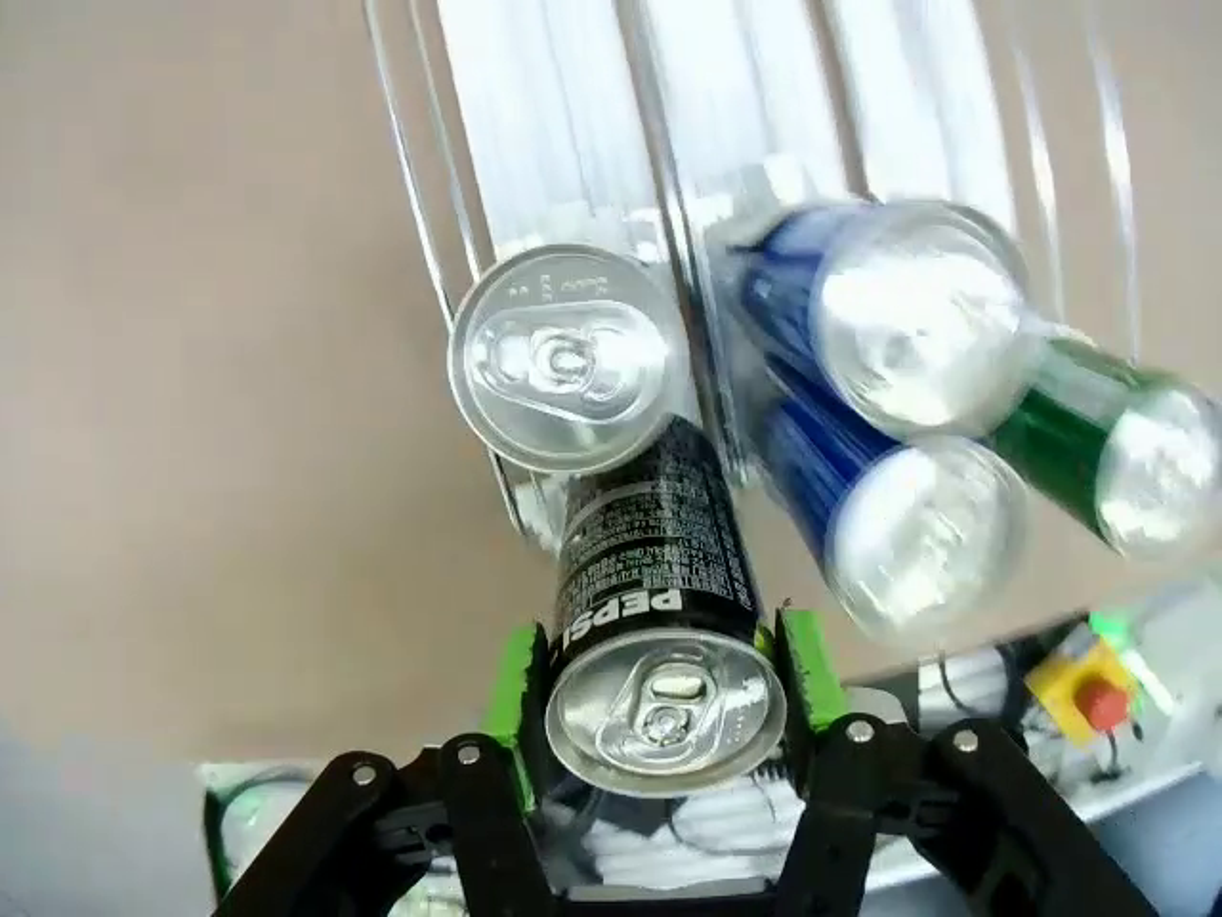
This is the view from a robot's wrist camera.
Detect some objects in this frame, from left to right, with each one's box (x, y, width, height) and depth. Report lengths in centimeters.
- silver can: [449, 245, 242, 229]; 15.2 cm
- silver can: [544, 418, 241, 379]; 12.8 cm
- blue can: [731, 203, 310, 236]; 13.1 cm
- blue can: [752, 365, 275, 277]; 14.9 cm
- green can: [991, 338, 231, 218]; 14.0 cm

